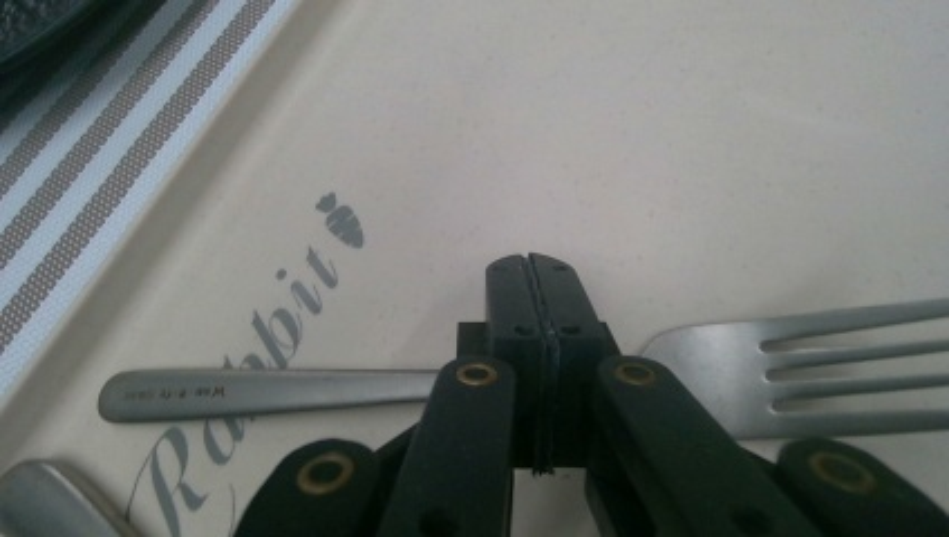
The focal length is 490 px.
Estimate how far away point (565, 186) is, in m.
0.12
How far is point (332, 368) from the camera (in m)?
0.12
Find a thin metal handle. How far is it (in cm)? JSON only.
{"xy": [148, 394], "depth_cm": 12.3}
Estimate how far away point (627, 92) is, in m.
0.13
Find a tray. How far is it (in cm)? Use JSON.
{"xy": [683, 144], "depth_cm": 12.1}
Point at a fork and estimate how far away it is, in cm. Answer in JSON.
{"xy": [717, 354], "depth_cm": 10.1}
